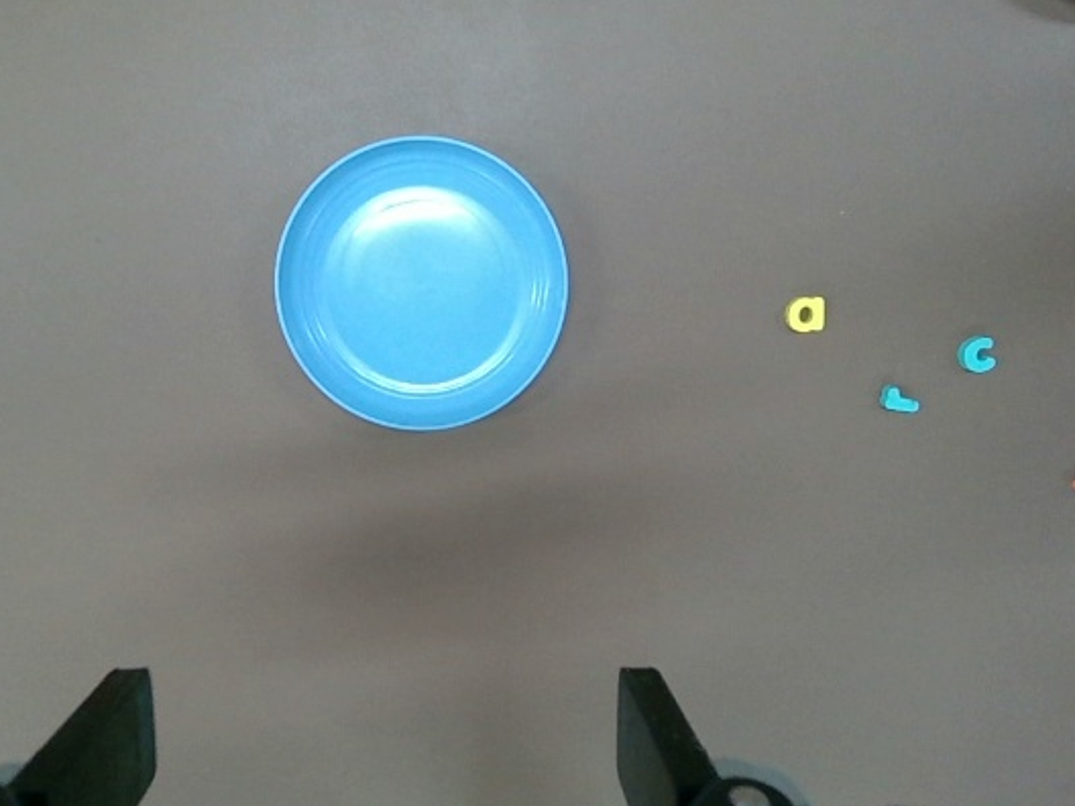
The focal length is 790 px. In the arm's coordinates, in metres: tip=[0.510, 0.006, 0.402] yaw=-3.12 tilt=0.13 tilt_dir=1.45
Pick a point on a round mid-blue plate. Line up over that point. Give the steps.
Round mid-blue plate: at (420, 281)
Spot straight below the gripper: (433, 351)
Offset right in the picture ≈ -0.008 m
Offset up in the picture ≈ 0.048 m
Picture right, in the arm's axes = (cos(yaw), sin(yaw)) = (cos(-3.12), sin(-3.12)) = (-1.000, -0.022)
Picture up, in the arm's axes = (-sin(yaw), cos(yaw)) = (0.022, -1.000)
Move = offset right × picture right + offset up × picture up = -0.008 × (-1.000, -0.022) + 0.048 × (0.022, -1.000) = (0.009, -0.048) m
Target = tip + move = (0.510, 0.006) + (0.009, -0.048) = (0.519, -0.042) m
Length of the move = √(0.009² + (-0.048)²) = 0.049 m
Lined up before the move (within 0.02 m)? 0.049 ≥ 0.02, so no
